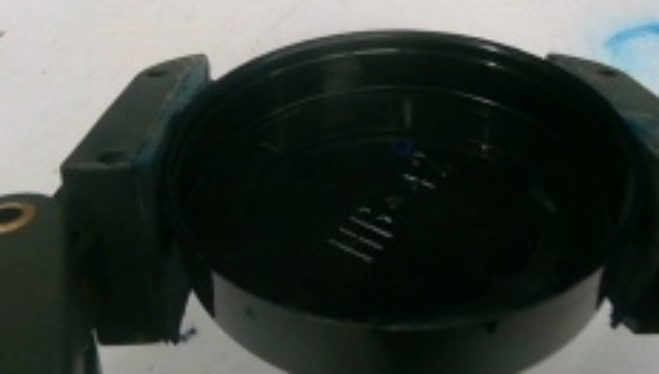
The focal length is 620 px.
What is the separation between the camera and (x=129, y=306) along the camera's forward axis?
8.1cm

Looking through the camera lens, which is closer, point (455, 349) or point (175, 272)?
point (455, 349)

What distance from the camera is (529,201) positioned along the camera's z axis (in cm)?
9.0

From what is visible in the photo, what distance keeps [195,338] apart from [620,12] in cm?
15.2

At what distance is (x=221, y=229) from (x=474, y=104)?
0.045m

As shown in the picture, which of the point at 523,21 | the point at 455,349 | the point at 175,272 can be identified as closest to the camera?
the point at 455,349

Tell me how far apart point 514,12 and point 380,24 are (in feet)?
0.136

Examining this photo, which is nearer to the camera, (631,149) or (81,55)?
(631,149)

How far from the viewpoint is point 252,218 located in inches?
3.66

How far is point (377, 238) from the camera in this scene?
0.291 ft

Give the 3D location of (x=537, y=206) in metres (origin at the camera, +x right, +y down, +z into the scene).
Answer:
(0.030, 0.003, 0.090)

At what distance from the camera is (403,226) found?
3.53 inches

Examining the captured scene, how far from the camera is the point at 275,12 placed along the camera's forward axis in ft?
0.655

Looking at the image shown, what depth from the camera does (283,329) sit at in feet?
0.221

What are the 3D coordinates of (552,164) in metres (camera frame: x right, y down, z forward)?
(0.033, -0.003, 0.091)

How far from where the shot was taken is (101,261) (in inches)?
3.08

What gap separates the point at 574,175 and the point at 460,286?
2.4 centimetres

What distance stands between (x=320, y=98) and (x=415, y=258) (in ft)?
0.108

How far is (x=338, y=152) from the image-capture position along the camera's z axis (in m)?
0.101

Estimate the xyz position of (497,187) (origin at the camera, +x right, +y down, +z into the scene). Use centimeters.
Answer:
(2.5, 0.0, 9.3)

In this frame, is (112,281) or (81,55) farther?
(81,55)

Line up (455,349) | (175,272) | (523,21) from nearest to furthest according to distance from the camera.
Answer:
(455,349)
(175,272)
(523,21)

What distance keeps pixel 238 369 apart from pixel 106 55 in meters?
0.113
